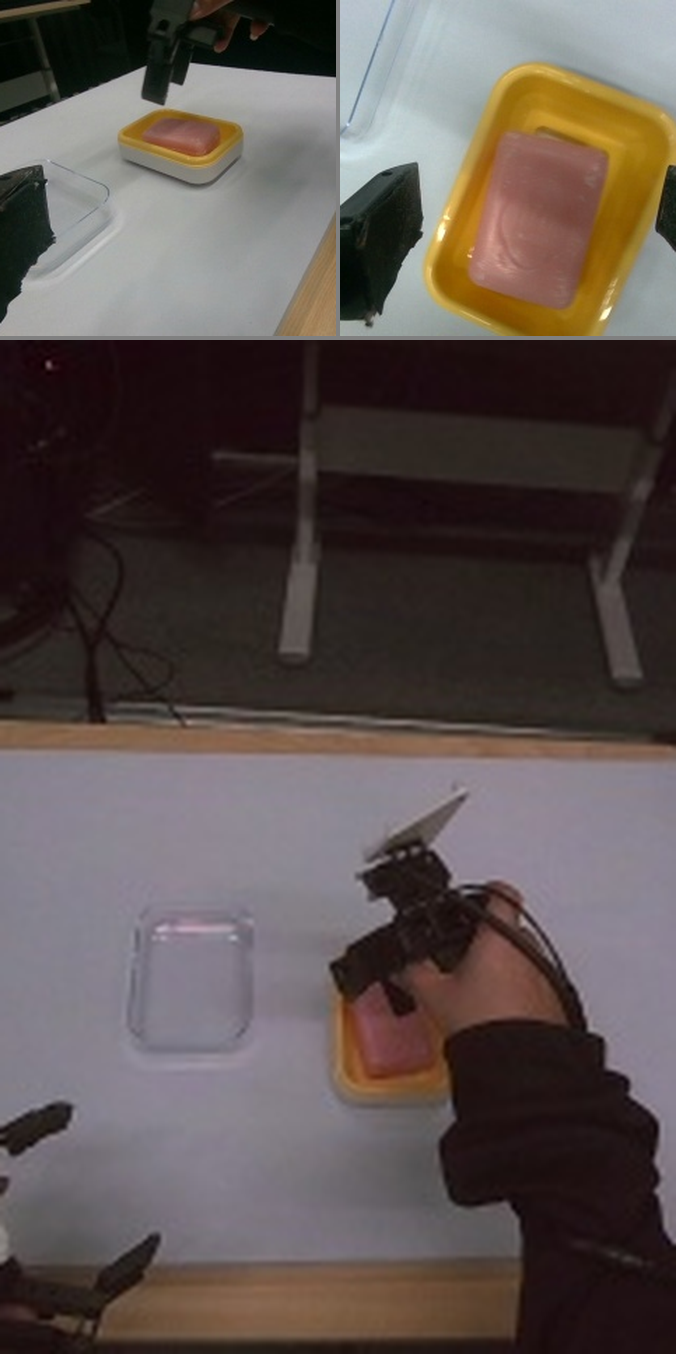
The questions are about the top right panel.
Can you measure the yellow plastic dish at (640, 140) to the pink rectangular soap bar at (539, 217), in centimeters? roughly 6.6 cm
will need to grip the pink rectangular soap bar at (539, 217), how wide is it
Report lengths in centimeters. 5.1 cm
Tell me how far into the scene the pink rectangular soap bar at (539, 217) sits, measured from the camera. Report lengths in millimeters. The depth is 138 mm.
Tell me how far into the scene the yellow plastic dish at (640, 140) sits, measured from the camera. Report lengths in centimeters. Its depth is about 15.3 cm.
